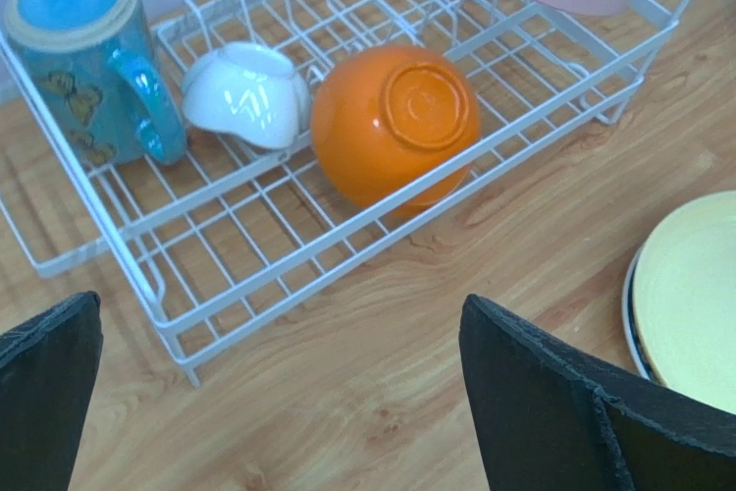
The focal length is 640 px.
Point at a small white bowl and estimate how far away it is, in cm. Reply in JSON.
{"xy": [245, 89], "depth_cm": 41.9}
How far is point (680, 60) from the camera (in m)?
0.558
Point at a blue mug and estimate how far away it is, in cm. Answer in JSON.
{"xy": [75, 24], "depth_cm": 38.1}
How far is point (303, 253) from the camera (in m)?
0.356
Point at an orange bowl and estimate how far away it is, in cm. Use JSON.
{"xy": [397, 119], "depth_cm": 38.6}
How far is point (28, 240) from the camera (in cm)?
49.2
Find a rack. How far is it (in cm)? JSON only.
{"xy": [232, 235], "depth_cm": 48.0}
